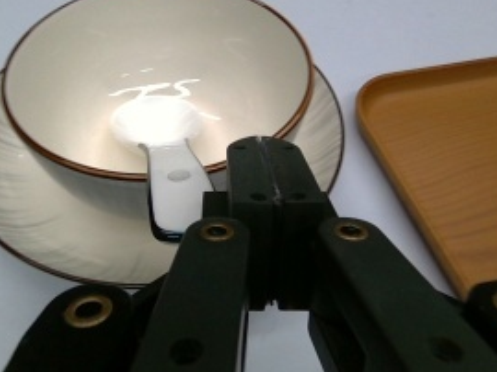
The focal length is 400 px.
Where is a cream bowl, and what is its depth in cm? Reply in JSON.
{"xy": [177, 39], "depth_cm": 19.2}
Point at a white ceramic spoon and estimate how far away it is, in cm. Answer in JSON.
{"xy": [142, 115], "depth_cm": 18.6}
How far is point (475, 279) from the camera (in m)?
0.17
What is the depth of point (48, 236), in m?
0.17
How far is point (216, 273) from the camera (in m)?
0.06
